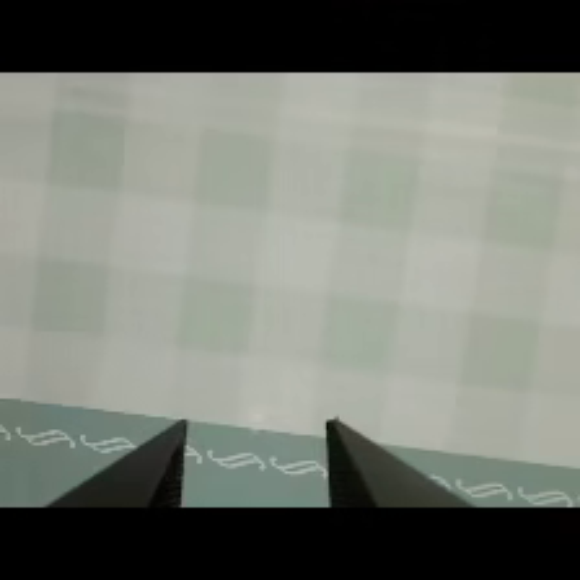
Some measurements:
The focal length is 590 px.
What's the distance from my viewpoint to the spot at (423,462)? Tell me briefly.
332 mm from the camera.
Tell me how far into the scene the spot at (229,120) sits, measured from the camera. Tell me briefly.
Depth: 321 mm.
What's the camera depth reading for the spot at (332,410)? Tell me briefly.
Looks like 330 mm.
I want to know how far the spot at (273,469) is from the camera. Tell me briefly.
I'd say 330 mm.
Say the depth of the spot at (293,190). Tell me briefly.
Roughly 324 mm.
